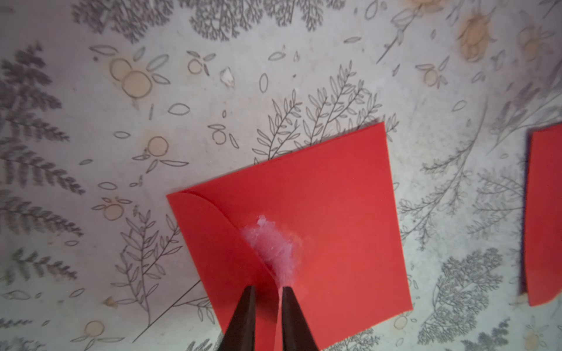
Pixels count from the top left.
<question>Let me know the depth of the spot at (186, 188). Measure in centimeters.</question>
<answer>8.8</answer>
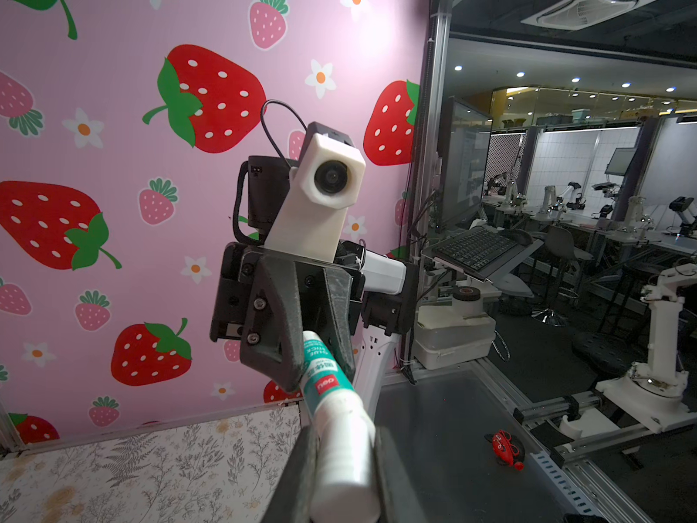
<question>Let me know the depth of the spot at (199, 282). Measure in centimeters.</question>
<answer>66.2</answer>
